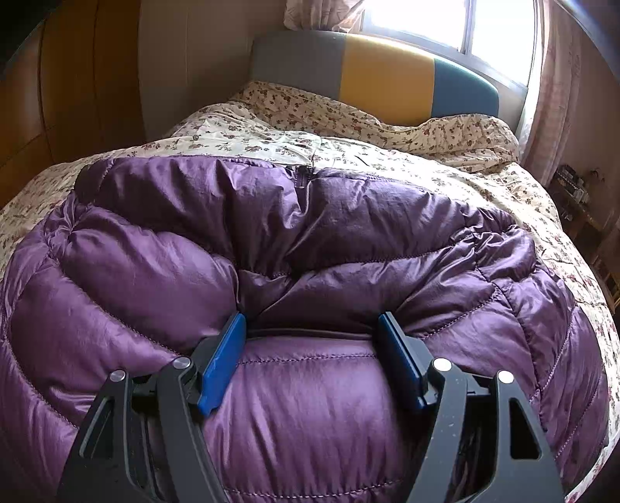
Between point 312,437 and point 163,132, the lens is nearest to point 312,437.
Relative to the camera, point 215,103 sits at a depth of 43.3 inches.
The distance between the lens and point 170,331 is 3.4 inches.
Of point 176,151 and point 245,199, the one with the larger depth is point 176,151.
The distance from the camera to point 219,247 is 4.7 inches.
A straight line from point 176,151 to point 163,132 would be 55.9 inches long.
